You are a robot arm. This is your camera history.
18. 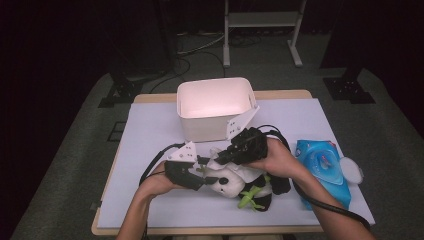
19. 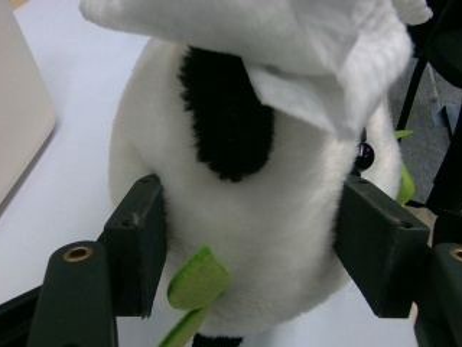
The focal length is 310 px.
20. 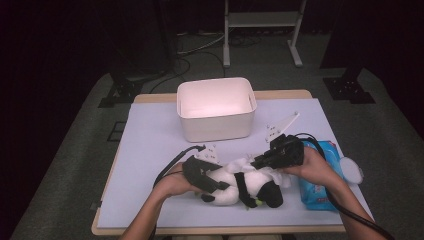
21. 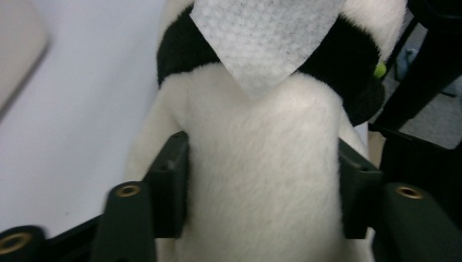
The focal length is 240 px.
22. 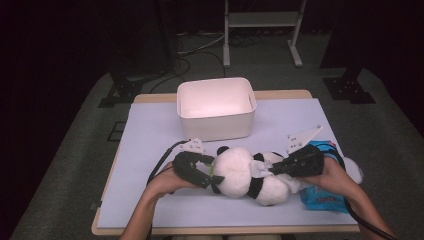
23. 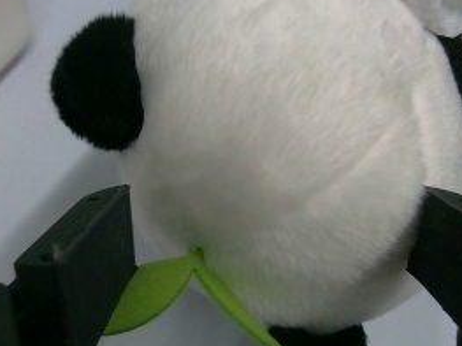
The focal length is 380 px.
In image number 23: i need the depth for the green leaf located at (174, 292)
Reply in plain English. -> Depth: 88 millimetres.
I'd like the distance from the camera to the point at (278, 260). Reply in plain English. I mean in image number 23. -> About 109 millimetres from the camera.
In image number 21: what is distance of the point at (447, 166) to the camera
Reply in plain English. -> 296 millimetres.
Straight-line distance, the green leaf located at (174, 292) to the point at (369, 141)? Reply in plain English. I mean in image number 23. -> It comes to 65 millimetres.
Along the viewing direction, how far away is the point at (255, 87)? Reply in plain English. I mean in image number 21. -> It's about 97 millimetres away.
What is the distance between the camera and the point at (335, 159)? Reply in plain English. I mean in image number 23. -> About 102 millimetres from the camera.
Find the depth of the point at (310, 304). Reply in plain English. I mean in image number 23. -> That's 113 millimetres.
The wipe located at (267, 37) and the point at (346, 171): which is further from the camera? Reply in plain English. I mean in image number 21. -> It's the wipe located at (267, 37).
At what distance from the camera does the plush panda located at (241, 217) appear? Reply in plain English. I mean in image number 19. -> The camera is 90 millimetres from the plush panda located at (241, 217).
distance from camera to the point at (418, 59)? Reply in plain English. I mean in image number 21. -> The depth is 370 millimetres.
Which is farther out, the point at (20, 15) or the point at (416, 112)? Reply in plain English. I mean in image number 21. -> The point at (416, 112) is further.
